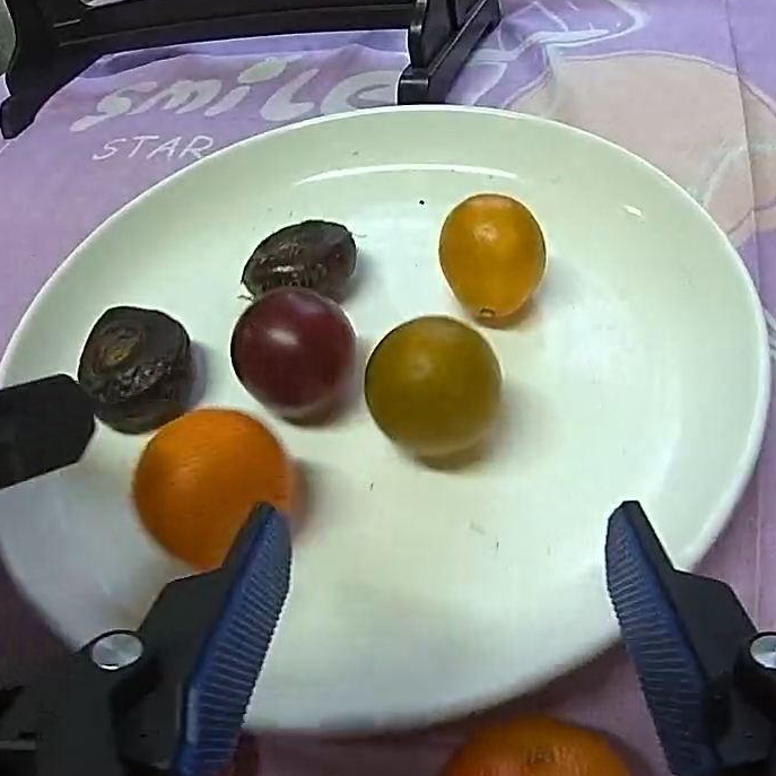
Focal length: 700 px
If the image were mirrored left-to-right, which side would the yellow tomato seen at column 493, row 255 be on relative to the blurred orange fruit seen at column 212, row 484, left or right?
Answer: left
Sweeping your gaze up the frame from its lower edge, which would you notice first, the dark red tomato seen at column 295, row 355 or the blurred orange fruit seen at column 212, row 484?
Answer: the blurred orange fruit
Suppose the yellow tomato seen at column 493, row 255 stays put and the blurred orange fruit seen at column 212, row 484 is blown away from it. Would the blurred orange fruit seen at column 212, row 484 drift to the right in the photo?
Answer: no
